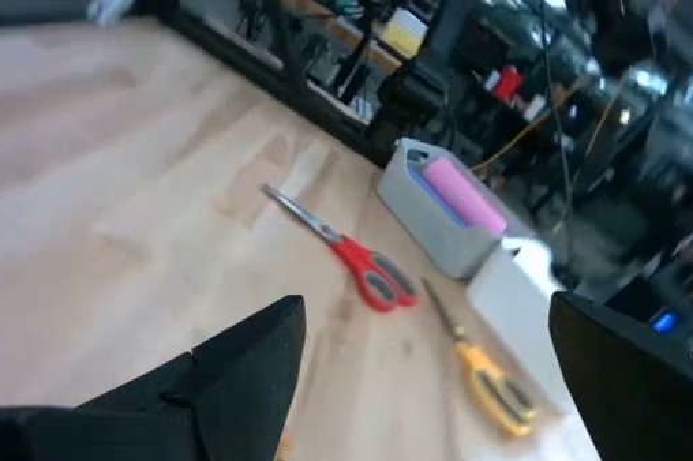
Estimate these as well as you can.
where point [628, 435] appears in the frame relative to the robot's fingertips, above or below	below
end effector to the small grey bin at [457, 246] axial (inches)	15.9
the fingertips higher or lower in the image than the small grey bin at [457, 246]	lower
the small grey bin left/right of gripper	right
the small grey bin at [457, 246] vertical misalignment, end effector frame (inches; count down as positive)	5.3
